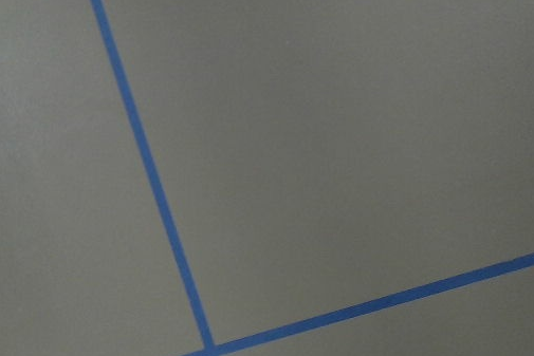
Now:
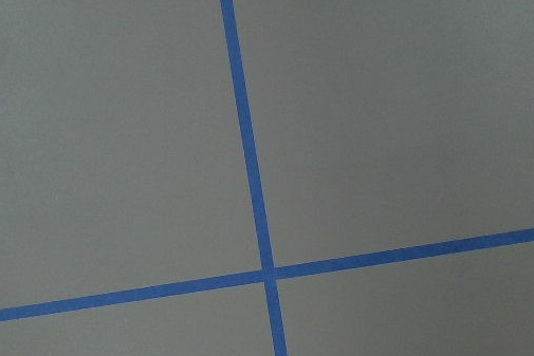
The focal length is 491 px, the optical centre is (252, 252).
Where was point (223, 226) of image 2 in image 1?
[166, 316]
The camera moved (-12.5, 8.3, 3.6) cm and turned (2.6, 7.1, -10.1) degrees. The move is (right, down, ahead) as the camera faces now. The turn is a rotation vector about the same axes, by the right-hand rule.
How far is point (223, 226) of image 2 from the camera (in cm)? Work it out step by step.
Match in image 1: (166, 316)
Lens distortion: small
Corrected for the turn = (166, 316) rotated by (-2.6, -7.1, 10.1) degrees = (89, 319)
Disparity in x = 89 - 223 = -134 px
Pixels from centre = 89 - 252 = -163 px
Depth = (focal length * move right - pixels from centre * move ahead) / disparity = (491 * (-12.5) - (-163) * 3.6) / (-134) = (-6137.5 - (-586.8)) / (-134) = -5550.7 / (-134) = 41.4 cm
